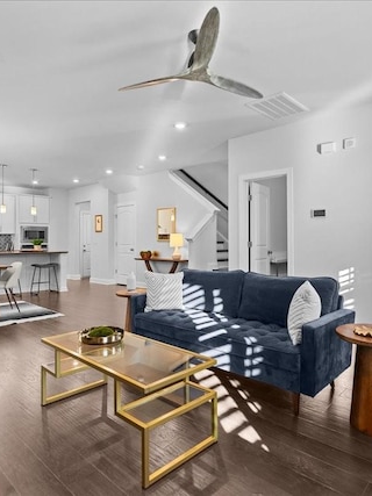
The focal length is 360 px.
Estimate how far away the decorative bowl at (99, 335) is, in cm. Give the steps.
Edges: (79, 335), (124, 335)
Real size ≈ 31.8 cm
Apparent size = 124 - 79 = 45 px
Depth = focal length · real size / apparent size = 360 · 31.8 / 45 = 254.4 cm
